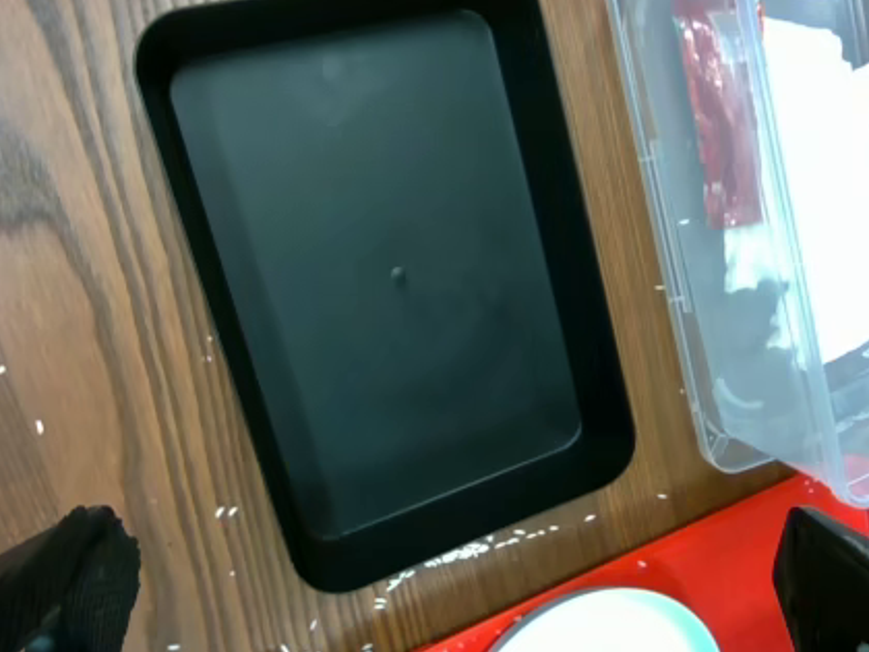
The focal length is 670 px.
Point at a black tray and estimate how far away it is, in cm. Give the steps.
Pixel: (352, 100)
Edges: (213, 315), (580, 199)
Size in the image = sqrt((580 - 213)**2 + (315 - 199)**2) = 385 px
Real size ~ 19.6 cm
Depth = focal length * real size / size in the image = 670 * 19.6 / 385 = 34.1 cm
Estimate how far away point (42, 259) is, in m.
0.303
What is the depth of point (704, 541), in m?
0.427
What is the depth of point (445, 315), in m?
0.364
